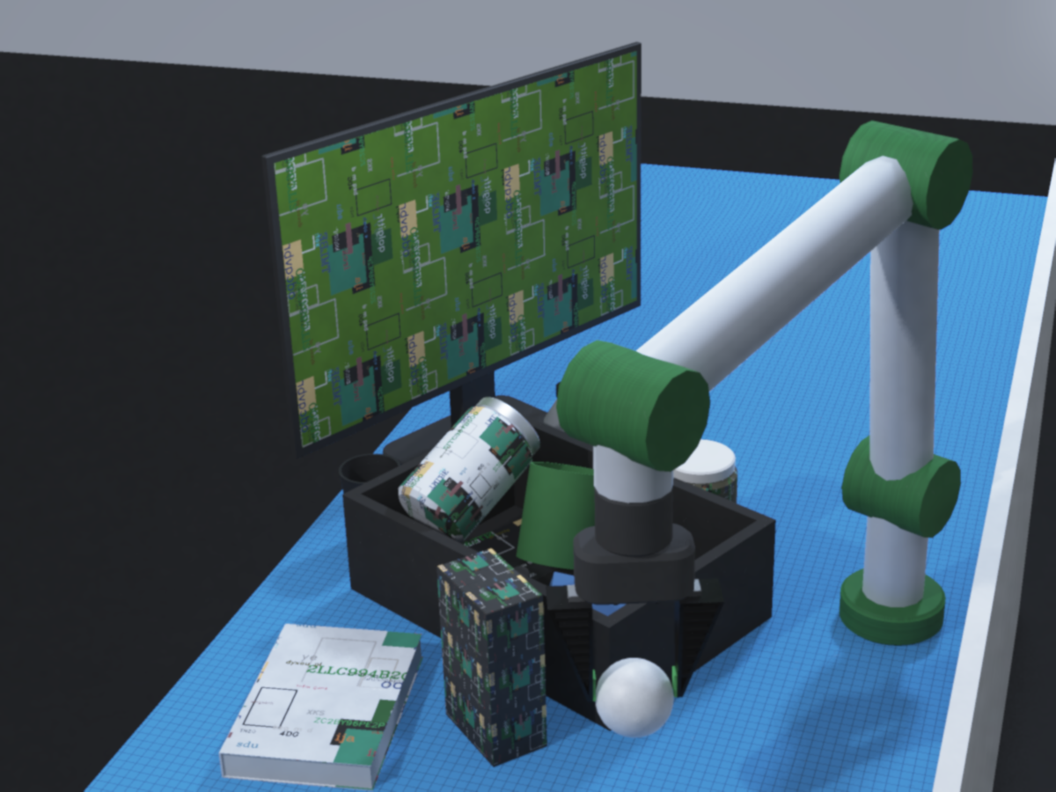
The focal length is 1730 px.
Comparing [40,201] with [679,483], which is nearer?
[679,483]

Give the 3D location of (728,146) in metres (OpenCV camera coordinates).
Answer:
(0.674, -0.840, 5.813)

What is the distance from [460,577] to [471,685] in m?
0.106

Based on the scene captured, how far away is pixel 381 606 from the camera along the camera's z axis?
1870mm

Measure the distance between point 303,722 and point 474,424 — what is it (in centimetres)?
37.1

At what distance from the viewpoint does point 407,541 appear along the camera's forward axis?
5.883 ft

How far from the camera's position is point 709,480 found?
1.856 metres

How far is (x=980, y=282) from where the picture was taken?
261.3cm

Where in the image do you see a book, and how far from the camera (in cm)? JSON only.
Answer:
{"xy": [324, 707], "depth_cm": 166.3}

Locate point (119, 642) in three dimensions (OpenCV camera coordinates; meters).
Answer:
(-0.780, 0.471, 3.296)

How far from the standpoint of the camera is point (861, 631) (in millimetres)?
1783

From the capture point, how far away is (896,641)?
1.770m

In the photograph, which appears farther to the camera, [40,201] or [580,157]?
[40,201]

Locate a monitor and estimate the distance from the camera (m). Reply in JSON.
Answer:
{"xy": [453, 245], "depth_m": 2.035}

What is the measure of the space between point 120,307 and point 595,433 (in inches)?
141.92

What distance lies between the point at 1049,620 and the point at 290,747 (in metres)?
2.058

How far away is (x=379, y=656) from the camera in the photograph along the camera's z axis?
1.737 meters

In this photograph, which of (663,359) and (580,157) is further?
(580,157)

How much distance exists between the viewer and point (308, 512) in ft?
12.188
